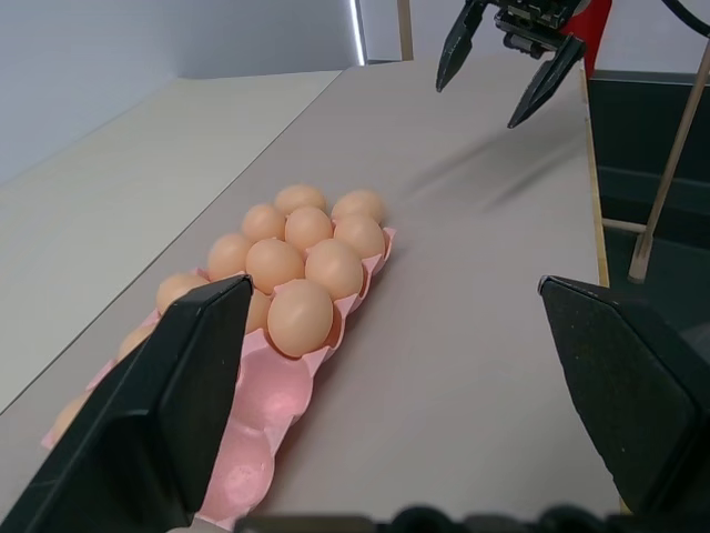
**Pixel column 421, row 413 and pixel column 255, row 264: which of them is farther from the lens? Answer in a sentence.**
Pixel column 255, row 264 is further.

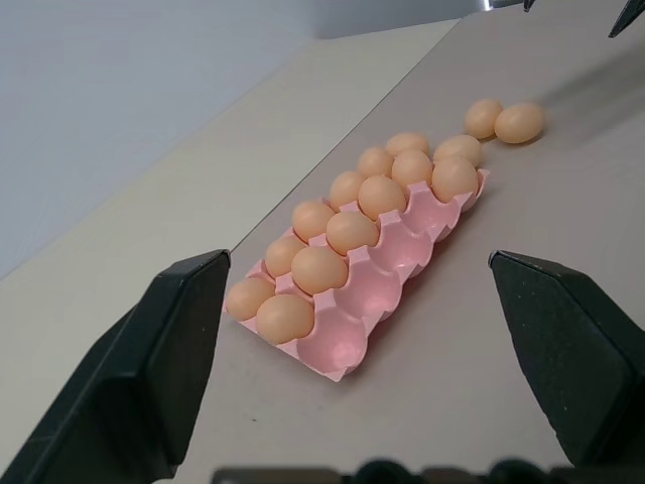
**Pixel column 159, row 185 and pixel column 567, row 170: which of them is farther from the lens? Answer in a sentence.**
Pixel column 159, row 185 is further.

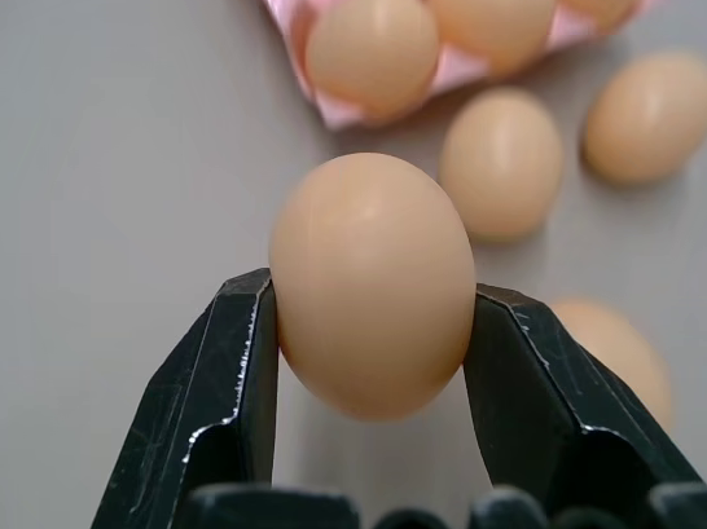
**Pixel column 526, row 173 and pixel column 420, row 199: which of them is farther from the lens? Answer in a sentence.**
Pixel column 526, row 173 is further.

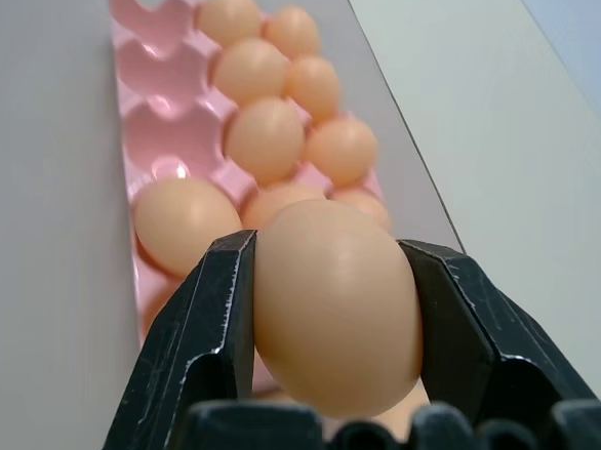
**Pixel column 346, row 248 and pixel column 111, row 45: which of them is farther from the lens? Answer in a sentence.**
Pixel column 111, row 45 is further.

